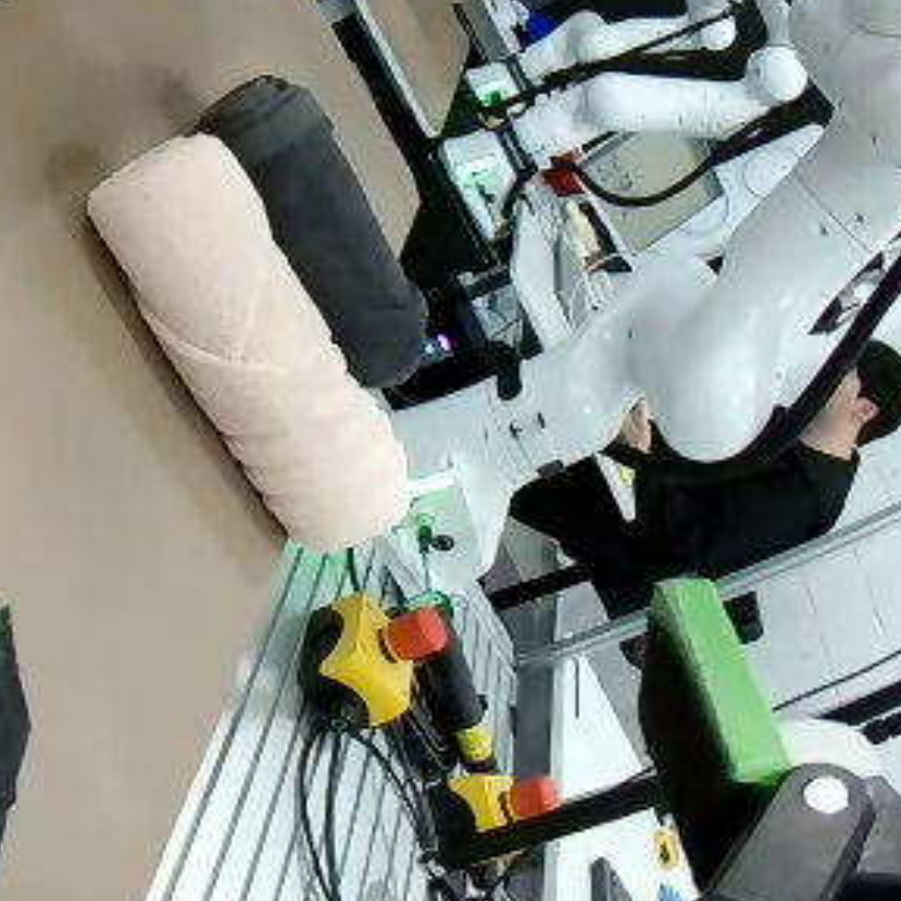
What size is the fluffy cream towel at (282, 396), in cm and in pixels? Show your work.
True size ≈ 21.4 cm
Endpoints: (144, 158), (365, 539)
Apparent size = √((365 - 144)² + (539 - 158)²) = 440 px
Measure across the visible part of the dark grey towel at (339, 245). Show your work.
True size ≈ 20.6 cm
Endpoints: (241, 85), (415, 367)
Apparent size = √((415 - 241)² + (367 - 85)²) = 331 px
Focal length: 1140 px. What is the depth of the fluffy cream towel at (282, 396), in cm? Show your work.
Distance = focal length × true size / apparent size = 1140 × 21.4 / 440 = 55.4 cm
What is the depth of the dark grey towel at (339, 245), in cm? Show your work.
Distance = focal length × true size / apparent size = 1140 × 20.6 / 331 = 70.9 cm
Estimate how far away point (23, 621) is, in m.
0.371
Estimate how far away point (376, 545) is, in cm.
103.3
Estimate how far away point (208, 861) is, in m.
0.621
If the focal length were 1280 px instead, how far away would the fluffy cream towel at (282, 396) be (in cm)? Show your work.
Distance = focal length × true size / apparent size = 1280 × 21.4 / 440 = 62.3 cm
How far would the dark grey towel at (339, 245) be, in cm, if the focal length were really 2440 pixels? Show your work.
Distance = focal length × true size / apparent size = 2440 × 20.6 / 331 = 151.9 cm
